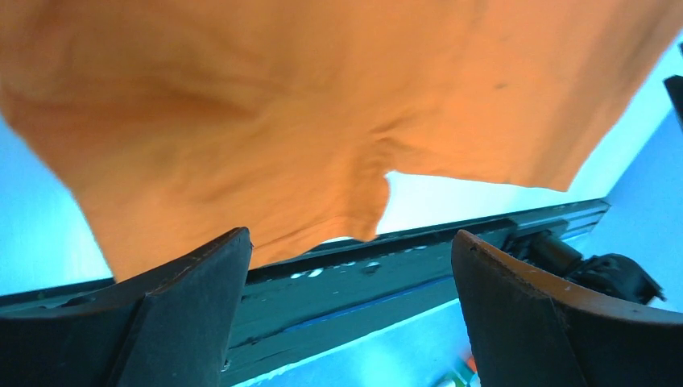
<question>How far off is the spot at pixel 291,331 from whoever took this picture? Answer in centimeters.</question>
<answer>The depth is 29.9 cm.</answer>
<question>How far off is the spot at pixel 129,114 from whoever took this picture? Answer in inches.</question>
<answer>5.7 in.</answer>
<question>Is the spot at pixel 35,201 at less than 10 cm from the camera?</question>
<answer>no</answer>
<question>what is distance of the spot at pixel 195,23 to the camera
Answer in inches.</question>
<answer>Estimated at 5.5 in.</answer>
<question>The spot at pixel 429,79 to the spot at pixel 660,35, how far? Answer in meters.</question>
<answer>0.361 m</answer>
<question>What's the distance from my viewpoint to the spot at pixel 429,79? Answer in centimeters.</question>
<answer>22.9 cm, roughly.</answer>
